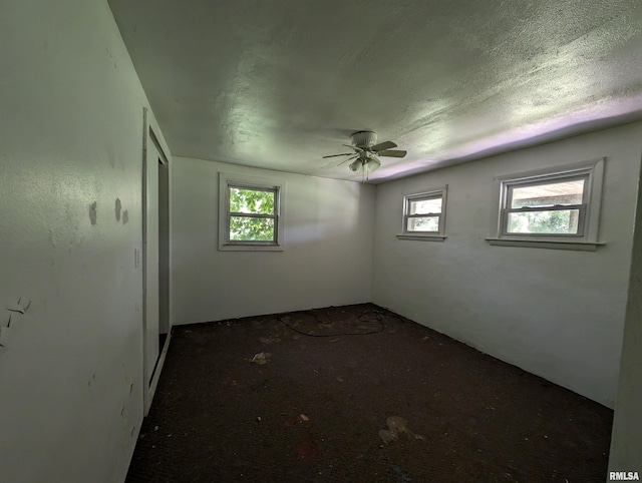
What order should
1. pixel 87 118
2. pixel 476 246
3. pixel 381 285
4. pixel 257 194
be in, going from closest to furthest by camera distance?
pixel 87 118 → pixel 476 246 → pixel 257 194 → pixel 381 285

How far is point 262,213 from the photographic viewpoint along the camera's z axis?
12.5 ft

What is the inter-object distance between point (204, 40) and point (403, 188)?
11.5 feet

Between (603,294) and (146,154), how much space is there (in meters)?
3.83

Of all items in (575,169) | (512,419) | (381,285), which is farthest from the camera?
(381,285)

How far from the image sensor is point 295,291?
409cm

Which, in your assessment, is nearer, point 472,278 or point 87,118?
point 87,118

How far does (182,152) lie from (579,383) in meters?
4.88

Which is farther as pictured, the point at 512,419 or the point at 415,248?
the point at 415,248

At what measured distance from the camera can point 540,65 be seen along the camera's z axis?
1374 millimetres

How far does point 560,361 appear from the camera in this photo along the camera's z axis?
2301mm

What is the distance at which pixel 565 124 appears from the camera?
2.04 meters

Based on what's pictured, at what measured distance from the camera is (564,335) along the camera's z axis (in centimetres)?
227

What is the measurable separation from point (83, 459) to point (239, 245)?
114 inches

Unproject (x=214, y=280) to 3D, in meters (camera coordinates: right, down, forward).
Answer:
(-1.55, 0.56, 3.50)

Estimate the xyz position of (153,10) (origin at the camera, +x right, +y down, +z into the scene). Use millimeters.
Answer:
(-765, -1059, 1105)

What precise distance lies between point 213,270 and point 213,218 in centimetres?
74

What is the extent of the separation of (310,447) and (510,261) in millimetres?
2692

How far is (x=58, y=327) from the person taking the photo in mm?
719

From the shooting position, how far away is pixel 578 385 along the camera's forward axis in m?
2.20

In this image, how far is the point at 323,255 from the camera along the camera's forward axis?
4.30m

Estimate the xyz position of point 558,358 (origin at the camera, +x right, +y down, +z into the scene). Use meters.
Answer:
(2.28, 1.12, 2.31)
